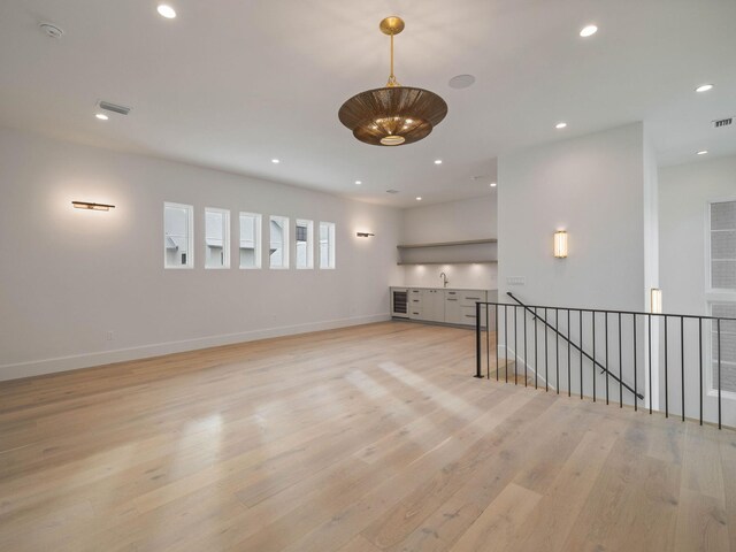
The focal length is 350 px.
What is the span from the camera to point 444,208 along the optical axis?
966 centimetres

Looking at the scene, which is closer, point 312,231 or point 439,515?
point 439,515

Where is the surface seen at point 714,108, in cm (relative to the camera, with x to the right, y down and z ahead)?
(414, -200, 412)

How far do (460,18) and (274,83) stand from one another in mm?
1884

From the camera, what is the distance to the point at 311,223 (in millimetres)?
8195

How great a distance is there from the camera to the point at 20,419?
3340 millimetres

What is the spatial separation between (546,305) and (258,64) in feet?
15.9

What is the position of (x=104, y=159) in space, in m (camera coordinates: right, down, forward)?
(-4.05, -1.79, 5.31)

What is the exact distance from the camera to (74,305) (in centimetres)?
508

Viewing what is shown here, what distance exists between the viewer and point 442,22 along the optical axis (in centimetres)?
265

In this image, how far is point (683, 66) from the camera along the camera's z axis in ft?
10.6

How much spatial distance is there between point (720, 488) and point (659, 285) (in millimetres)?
5336

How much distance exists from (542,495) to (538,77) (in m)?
3.61

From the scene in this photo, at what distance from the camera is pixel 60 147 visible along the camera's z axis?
16.3 feet

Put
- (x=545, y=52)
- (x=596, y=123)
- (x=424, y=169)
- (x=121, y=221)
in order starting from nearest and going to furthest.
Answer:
(x=545, y=52)
(x=596, y=123)
(x=121, y=221)
(x=424, y=169)

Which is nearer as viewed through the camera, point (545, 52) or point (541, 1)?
point (541, 1)

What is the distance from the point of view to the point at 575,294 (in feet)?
16.3

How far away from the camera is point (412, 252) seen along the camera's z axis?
10.4 meters

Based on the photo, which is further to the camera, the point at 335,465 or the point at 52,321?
the point at 52,321

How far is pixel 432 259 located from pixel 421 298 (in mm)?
1293

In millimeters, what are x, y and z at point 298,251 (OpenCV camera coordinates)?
(-1611, -573, 8008)

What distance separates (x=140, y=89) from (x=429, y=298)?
7.34m

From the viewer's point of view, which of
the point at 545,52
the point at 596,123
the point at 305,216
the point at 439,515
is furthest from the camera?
the point at 305,216
